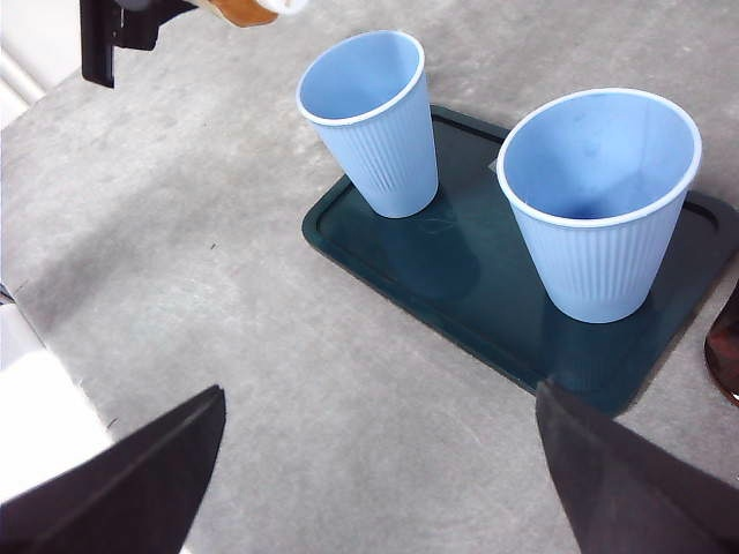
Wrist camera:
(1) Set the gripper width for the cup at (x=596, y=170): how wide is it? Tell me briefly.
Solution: About 0.082 meters, judging by the image.
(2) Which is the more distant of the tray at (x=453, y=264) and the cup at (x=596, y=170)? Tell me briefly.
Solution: The tray sits farther back.
